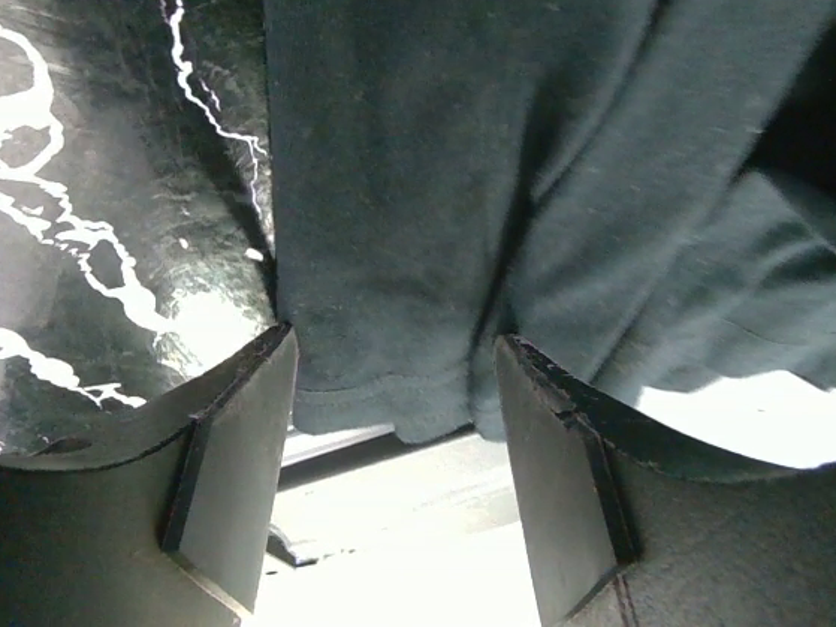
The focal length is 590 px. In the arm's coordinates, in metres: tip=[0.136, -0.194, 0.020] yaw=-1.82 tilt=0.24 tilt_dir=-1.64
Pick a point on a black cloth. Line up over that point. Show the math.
Black cloth: pixel (525, 99)
Where the gripper would land: (391, 333)
Offset right in the picture ~ 0.025 m
Offset up in the picture ~ 0.066 m
Picture right, in the arm's axes = (cos(yaw), sin(yaw)) = (cos(-1.82), sin(-1.82)) = (-0.247, -0.969)
Picture up, in the arm's axes = (-sin(yaw), cos(yaw)) = (0.969, -0.247)
Move = offset right * picture right + offset up * picture up = 0.025 * (-0.247, -0.969) + 0.066 * (0.969, -0.247) = (0.058, -0.041) m
Goal = tip + move = (0.136, -0.194) + (0.058, -0.041) = (0.194, -0.235) m
Distance to move = sqrt(0.058**2 + (-0.041)**2) = 0.071 m
Lined up already (within 0.02 m)? 0.071 >= 0.02, so no
